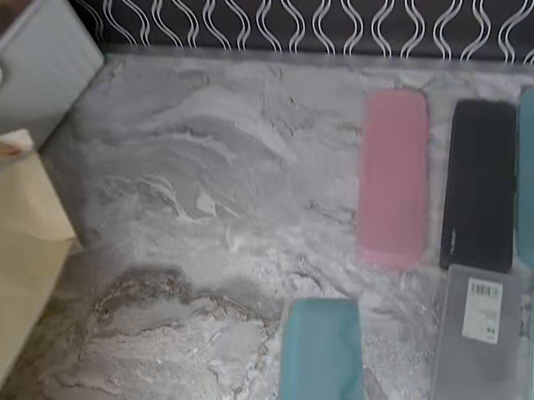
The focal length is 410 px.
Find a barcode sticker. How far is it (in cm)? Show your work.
Pixel: (485, 311)
Edges: (479, 341), (487, 280)
Size in the image = √((487 - 479)² + (341 - 280)²) = 62 px
Physical size ≈ 5.7 cm
Distance = focal length · physical size / size in the image = 410 · 5.7 / 62 = 37.7 cm
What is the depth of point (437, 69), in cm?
55.9
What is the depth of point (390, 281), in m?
0.449
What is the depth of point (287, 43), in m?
0.624
